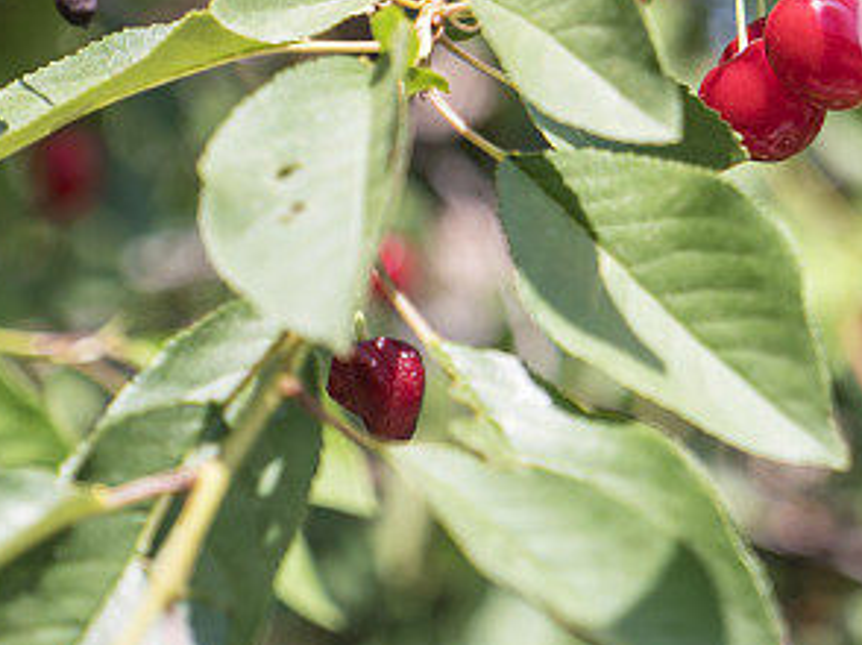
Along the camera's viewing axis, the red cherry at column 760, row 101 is 423 mm out.
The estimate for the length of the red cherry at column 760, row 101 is 20 mm.
